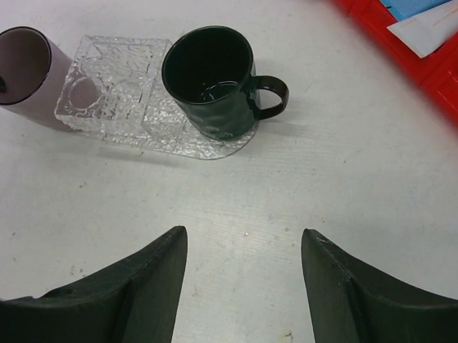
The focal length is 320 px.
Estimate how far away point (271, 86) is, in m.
0.298
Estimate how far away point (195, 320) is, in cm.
32.0
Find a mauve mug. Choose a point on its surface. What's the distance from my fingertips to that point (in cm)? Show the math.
Where the fingertips would meet: pixel (242, 236), depth ≈ 14.9 cm
Mauve mug: pixel (31, 65), depth ≈ 37.0 cm
Forward = object depth - fingertip depth = 37.0 - 14.9 = 22.1 cm
Right of the fingertips ≈ -24.9 cm
Down from the fingertips ≈ -17.0 cm
Distance = sqrt(forward^2 + right^2 + down^2) = sqrt(22.1^2 + (-24.9)^2 + (-17.0)^2) = 37.4 cm
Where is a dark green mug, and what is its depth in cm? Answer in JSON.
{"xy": [210, 77], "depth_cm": 36.7}
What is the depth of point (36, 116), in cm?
35.7
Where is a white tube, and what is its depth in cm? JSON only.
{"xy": [424, 32], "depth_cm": 31.3}
